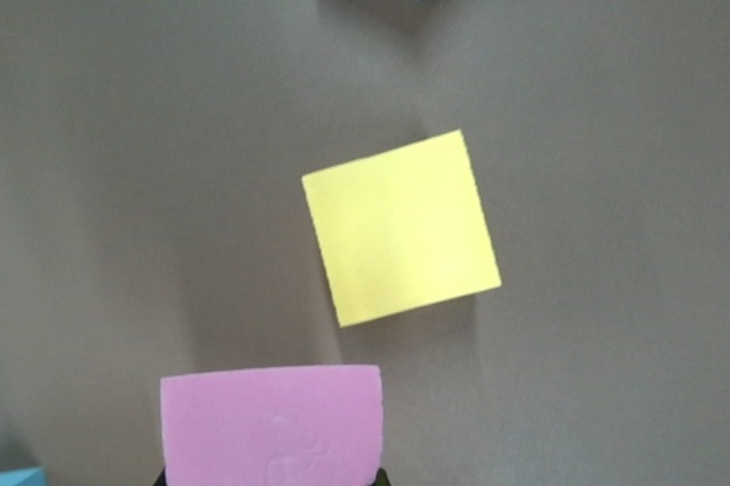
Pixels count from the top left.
Sweeping your gaze from the left side of the picture, which of the yellow block at column 396, row 214 or the pink block at column 271, row 449 would you notice earlier?
the pink block
If I exchange the positions of the pink block at column 271, row 449 and the yellow block at column 396, row 214, which way does the yellow block at column 396, row 214 travel in this photo, right or left?
left
For a loop over y counting up from 0 in top-left-origin pixel coordinates, which is reached first, the pink block at column 271, row 449 or the yellow block at column 396, row 214?
the yellow block
